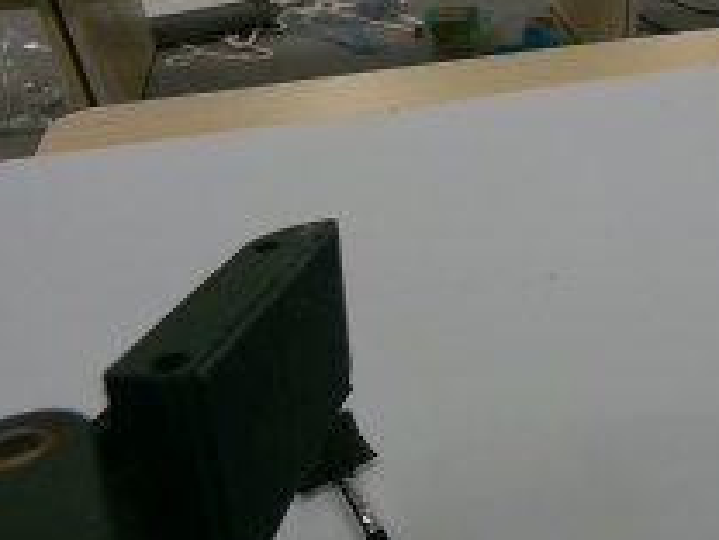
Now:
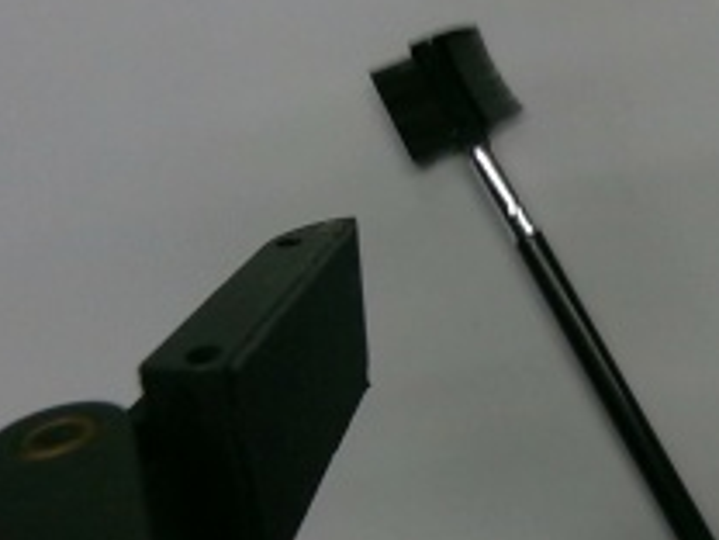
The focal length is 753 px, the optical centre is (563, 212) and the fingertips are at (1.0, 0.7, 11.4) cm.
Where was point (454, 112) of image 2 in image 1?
[330, 457]
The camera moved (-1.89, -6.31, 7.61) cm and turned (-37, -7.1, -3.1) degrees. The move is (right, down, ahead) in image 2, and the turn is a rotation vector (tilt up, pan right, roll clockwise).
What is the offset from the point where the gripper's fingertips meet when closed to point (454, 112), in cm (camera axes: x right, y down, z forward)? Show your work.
Match in image 1: (330, 457)
Lens distortion: small
Without the rotation = (330, 457) rotated by (37, 7.1, 3.1) degrees = (431, -58)
Parallax in y = -58 - 112 = -170 px
Pixels from centre = -58 - 212 = -270 px
Depth = (focal length * move down - pixels from centre * move ahead) / parallax = (753 * (-6.31) - (-270) * 7.61) / (-170) = (-4751.43 - (-2054.7)) / (-170) = -2696.73 / (-170) = 15.9 cm
Right of the camera = (x - centre x) * depth / focal length = (454 - 563) * 15.9 / 753 = -2.3 cm
Down from the camera = (y - centre y) * depth / focal length = (112 - 212) * 15.9 / 753 = -2.1 cm
Offset = (right, down, depth) - fingertips = (-2.3, -2.1, 15.9) - (1.0, 0.7, 11.4) = (-3.3, -2.8, 4.5) cm
Between the fingers? no
